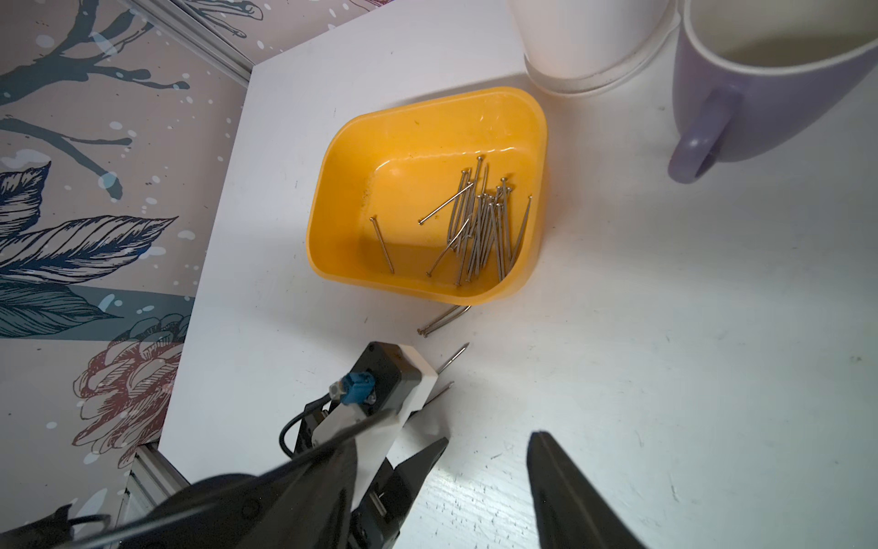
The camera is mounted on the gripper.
How far to go forward till I'm level with the purple mug at pixel [759, 96]? No need to be exact.
Answer:
100 millimeters ahead.
How far to go forward till I'm level with the yellow storage box at pixel [403, 167]? No need to be exact.
Answer:
315 millimeters ahead.
How far to go forward till I'm level with the white cutlery holder at pixel [589, 43]? No need to be exact.
Answer:
207 millimeters ahead.
